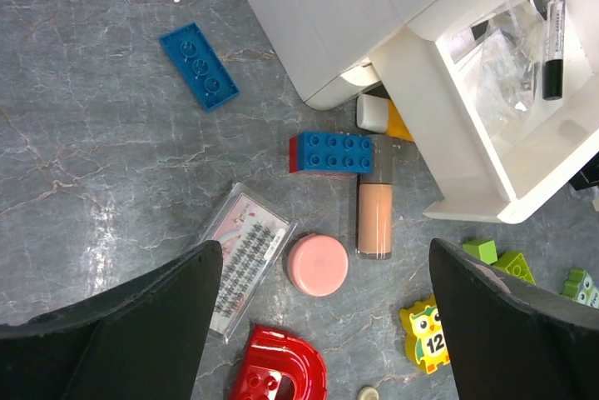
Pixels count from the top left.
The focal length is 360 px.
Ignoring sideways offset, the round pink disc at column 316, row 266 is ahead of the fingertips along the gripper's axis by 77 mm.
